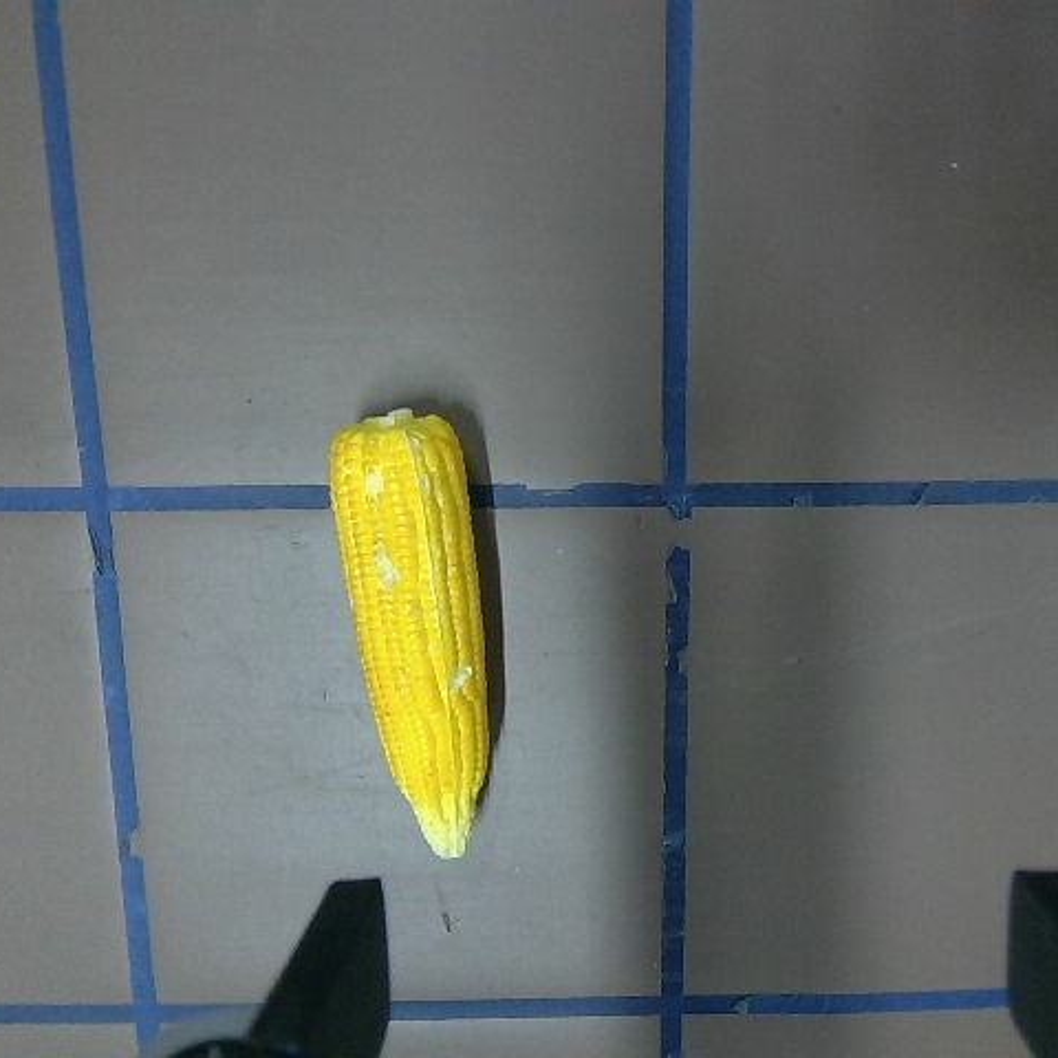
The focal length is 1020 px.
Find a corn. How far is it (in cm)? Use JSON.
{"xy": [400, 508], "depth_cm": 37.2}
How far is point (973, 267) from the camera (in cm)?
41.0
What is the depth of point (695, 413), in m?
0.418
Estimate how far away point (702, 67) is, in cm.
39.2
